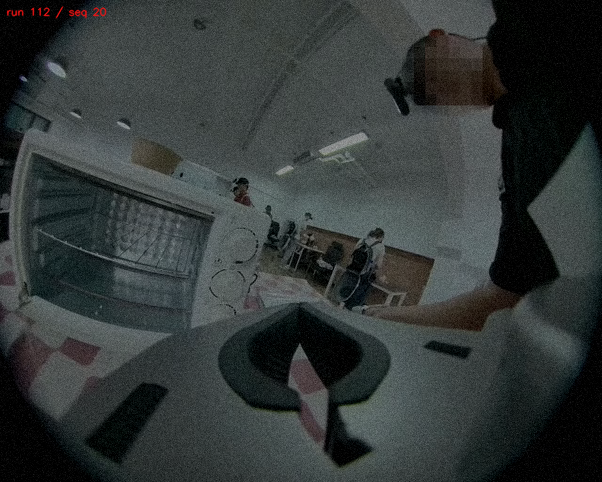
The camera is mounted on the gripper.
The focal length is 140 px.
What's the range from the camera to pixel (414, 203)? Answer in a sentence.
In camera coordinates, pixel (414, 203) has a depth of 2.38 m.
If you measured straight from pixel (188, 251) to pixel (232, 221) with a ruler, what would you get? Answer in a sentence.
The straight-line distance between pixel (188, 251) and pixel (232, 221) is 0.28 m.
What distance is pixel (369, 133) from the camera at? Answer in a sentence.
The z-distance from the camera to pixel (369, 133) is 2.03 m.
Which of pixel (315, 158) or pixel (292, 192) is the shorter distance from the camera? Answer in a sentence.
Of pixel (315, 158) and pixel (292, 192), the shallower in depth is pixel (315, 158).
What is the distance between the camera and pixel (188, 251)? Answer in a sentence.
The picture puts pixel (188, 251) at a depth of 0.35 m.
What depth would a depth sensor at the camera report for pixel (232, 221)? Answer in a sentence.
The z-distance from the camera to pixel (232, 221) is 0.19 m.
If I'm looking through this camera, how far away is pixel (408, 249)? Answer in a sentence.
Relative to the camera, pixel (408, 249) sits at a depth of 2.32 m.
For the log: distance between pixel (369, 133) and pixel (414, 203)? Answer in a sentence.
The actual distance between pixel (369, 133) and pixel (414, 203) is close to 1.64 m.
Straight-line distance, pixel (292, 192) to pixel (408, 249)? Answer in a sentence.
The estimated distance from pixel (408, 249) to pixel (292, 192) is 4.83 m.
